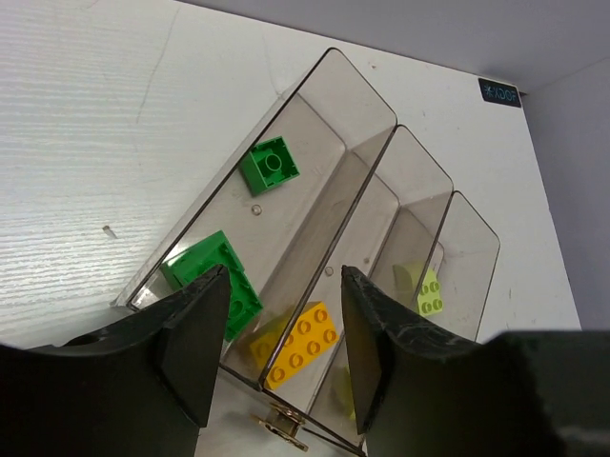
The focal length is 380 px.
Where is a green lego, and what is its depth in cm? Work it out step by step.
Position in the image: (268, 166)
Edge pixels: (244, 176), (289, 154)
Size in the image = sqrt((289 - 244)**2 + (176 - 154)**2) = 50 px
Physical size ~ 3.7 cm
Distance from the camera = focal length * physical size / size in the image = 380 * 3.7 / 50 = 28.1 cm
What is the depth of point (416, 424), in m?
0.060
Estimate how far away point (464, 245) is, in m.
0.371
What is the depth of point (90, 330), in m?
0.209
